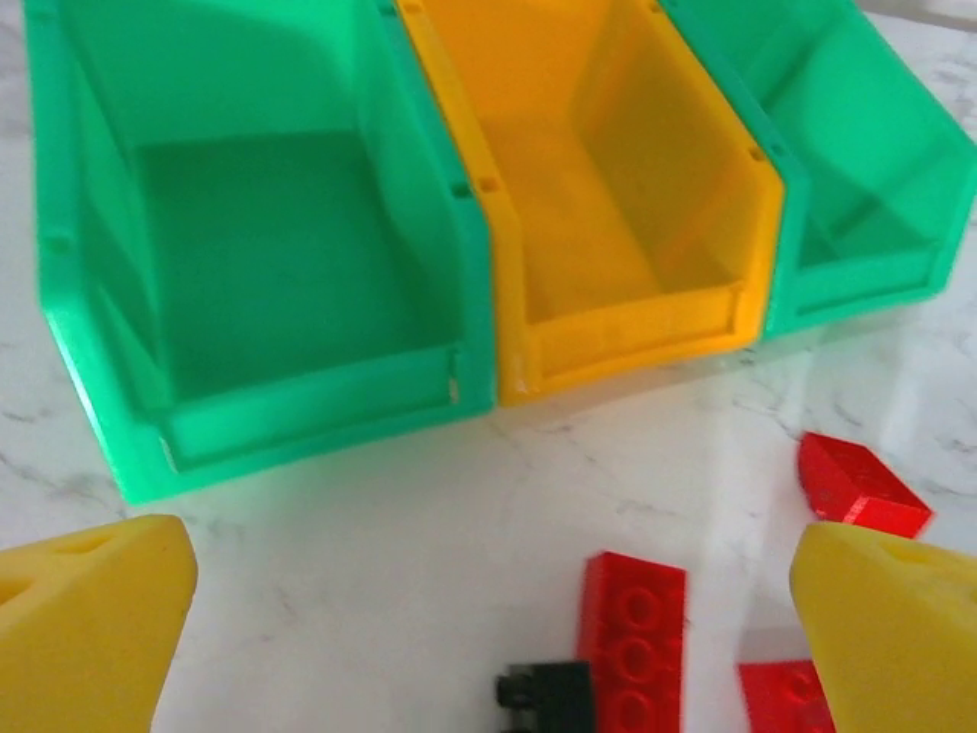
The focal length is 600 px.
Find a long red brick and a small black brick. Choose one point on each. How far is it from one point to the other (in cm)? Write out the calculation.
Long red brick: pixel (634, 643), depth ≈ 19.6 cm
Small black brick: pixel (547, 697), depth ≈ 17.4 cm
Difference across the image ≈ 3.1 cm
Depth difference = 19.6 − 17.4 = 2.2 cm
Total distance = √(difference across the image² + depth difference²) = √(3.1² + 2.2²) = 3.8 cm
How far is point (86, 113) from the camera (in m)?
0.189
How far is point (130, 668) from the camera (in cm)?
8.1
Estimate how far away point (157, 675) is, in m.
0.088
